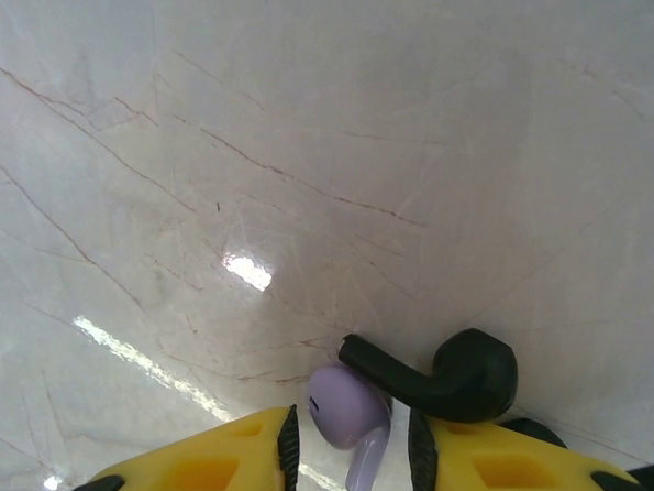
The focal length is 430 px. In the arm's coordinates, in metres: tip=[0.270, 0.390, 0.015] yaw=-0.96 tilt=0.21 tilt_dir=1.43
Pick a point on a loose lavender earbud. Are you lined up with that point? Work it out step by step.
Loose lavender earbud: pixel (346, 411)
Going straight down, the gripper lands at: (353, 428)
Gap right in the image ≈ 0.000 m
Gap up in the image ≈ 0.009 m
Image right, in the arm's axes = (cos(yaw), sin(yaw)) = (cos(-0.96), sin(-0.96)) = (0.574, -0.819)
Image up, in the arm's axes = (-sin(yaw), cos(yaw)) = (0.819, 0.574)
Move = gap right · image right + gap up · image up = 0.000 · (0.574, -0.819) + 0.009 · (0.819, 0.574) = (0.007, 0.005) m
New position = tip + move = (0.270, 0.390) + (0.007, 0.005) = (0.277, 0.395) m
Distance to move = √(0.007² + 0.005²) = 0.009 m
Lined up (within 0.02 m)? 0.009 < 0.02, so yes
